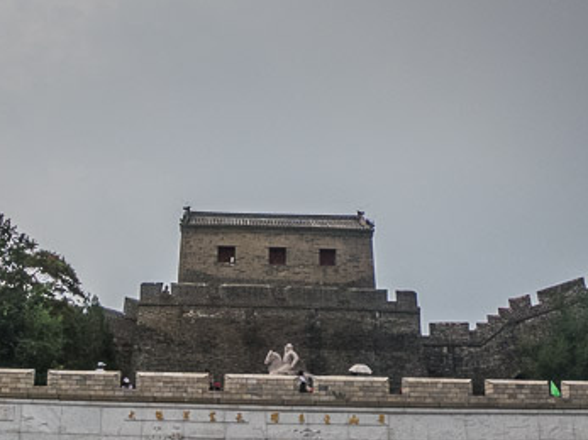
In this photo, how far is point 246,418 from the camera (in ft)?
63.1

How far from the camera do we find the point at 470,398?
65.5 ft

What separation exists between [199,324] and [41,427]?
12.6 metres

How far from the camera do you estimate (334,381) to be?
65.3 feet

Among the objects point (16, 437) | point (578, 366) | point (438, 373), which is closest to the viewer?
point (16, 437)

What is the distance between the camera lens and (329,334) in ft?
103

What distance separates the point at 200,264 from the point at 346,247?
22.4 ft

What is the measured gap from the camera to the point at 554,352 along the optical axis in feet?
93.9

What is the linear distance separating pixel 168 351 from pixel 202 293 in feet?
9.26

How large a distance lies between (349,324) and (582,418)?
1285 cm

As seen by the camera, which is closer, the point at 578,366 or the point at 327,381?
the point at 327,381

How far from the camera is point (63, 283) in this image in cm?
2949

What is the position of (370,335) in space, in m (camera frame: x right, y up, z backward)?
(3.13, -4.87, -31.48)

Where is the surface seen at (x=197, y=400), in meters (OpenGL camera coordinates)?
(-2.52, -4.72, -19.38)

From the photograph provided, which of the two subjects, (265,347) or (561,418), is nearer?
(561,418)

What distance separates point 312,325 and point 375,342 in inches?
105

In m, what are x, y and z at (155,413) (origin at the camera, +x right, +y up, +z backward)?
(-3.59, -5.02, -19.11)

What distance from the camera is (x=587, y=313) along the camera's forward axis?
28.7 m

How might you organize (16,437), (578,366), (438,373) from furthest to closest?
(438,373)
(578,366)
(16,437)

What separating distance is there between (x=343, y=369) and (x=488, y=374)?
636cm

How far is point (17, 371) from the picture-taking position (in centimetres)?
1922

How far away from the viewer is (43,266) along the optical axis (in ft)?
90.9

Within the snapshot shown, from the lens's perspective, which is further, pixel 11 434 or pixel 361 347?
pixel 361 347
